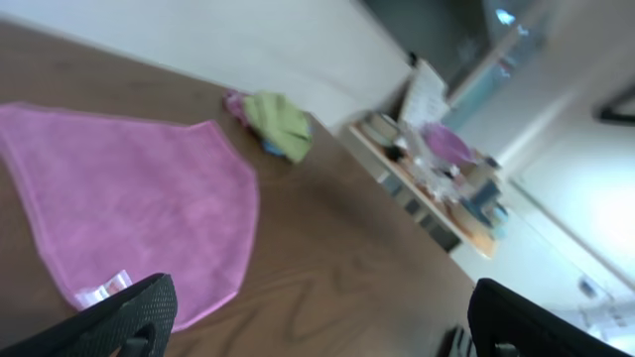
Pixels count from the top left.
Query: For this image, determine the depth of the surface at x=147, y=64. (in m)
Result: 0.610
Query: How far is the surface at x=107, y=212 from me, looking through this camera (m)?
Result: 0.315
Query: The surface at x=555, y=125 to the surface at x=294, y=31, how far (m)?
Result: 1.987
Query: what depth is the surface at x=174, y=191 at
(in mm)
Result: 398
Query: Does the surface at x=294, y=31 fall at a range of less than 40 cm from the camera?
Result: No
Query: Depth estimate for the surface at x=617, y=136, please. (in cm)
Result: 196.0
